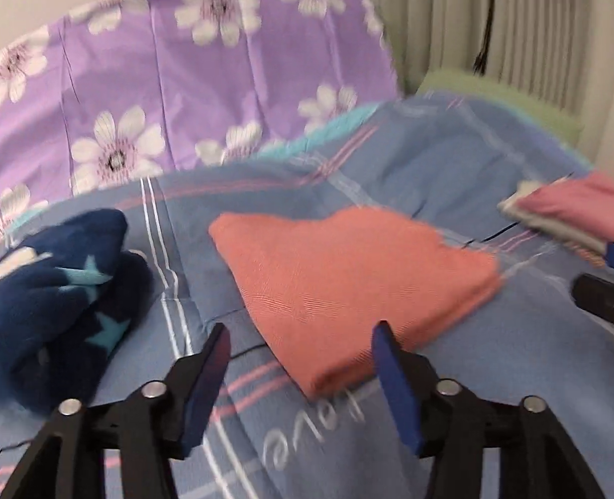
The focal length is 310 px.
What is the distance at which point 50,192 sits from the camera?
51.9cm

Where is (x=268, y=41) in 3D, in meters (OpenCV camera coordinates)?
(-0.106, -0.571, 0.709)

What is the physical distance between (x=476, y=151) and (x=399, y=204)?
0.682ft

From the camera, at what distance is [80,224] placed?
0.234m

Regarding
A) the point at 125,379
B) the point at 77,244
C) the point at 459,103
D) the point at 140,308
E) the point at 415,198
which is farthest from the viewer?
the point at 459,103

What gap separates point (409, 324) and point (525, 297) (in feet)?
0.407

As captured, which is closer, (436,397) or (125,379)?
(436,397)

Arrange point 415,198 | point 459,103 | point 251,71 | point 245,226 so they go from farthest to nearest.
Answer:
point 251,71, point 459,103, point 415,198, point 245,226

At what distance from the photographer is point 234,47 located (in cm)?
67.4

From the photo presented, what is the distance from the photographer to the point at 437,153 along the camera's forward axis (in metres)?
0.493

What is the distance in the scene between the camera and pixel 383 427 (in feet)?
0.527

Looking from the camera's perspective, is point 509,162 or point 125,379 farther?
point 509,162

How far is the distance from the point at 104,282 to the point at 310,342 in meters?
0.180

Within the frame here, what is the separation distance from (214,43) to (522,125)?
2.553ft

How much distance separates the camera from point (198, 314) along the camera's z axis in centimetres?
24.1

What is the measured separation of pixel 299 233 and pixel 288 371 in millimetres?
185

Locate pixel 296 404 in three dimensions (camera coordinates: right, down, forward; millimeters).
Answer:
(-7, 96, 175)

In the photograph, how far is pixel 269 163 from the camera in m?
0.552

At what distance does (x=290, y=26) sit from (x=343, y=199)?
0.621 m

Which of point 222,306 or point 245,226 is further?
point 245,226

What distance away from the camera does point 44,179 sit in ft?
1.672

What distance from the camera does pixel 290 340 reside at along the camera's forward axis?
19.5cm

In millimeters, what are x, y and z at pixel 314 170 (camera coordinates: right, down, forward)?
(14, -140, 539)
